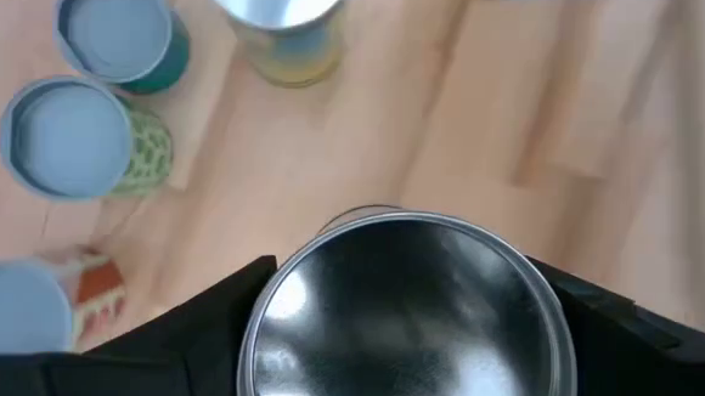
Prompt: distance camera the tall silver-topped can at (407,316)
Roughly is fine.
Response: around 0.09 m

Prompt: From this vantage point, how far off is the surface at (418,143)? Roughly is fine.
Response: around 0.28 m

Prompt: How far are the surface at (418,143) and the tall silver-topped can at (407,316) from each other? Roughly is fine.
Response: around 0.20 m

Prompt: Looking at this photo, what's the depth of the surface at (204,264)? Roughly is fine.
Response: around 0.26 m

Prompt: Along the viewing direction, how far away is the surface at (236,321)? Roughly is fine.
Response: around 0.08 m

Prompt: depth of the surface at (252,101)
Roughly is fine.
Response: around 0.26 m

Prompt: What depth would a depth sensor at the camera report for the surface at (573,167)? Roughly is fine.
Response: around 0.29 m

